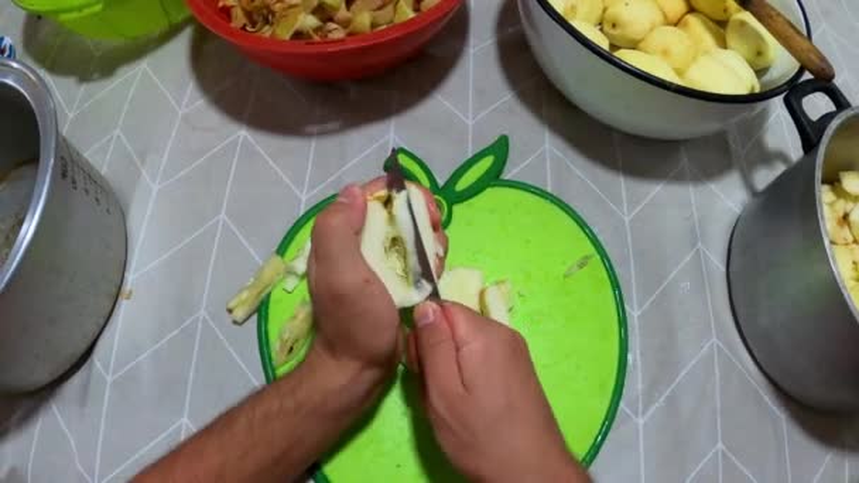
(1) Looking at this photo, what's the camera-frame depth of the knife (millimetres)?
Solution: 673 mm.
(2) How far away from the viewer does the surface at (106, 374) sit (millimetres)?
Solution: 697 mm.
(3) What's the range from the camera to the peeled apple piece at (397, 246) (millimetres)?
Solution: 656 mm.
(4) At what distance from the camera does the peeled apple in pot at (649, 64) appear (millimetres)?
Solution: 683 mm.
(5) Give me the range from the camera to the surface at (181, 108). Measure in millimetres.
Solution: 805 mm.
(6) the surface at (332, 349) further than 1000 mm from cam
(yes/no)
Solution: No.
